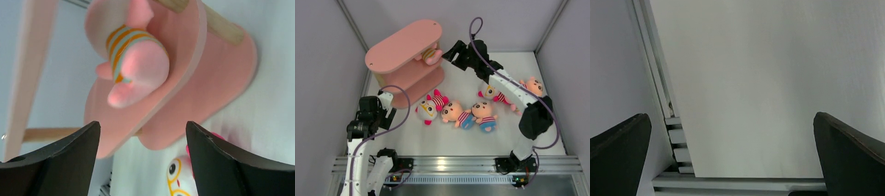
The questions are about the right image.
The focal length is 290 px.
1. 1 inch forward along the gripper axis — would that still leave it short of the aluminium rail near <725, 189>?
Yes
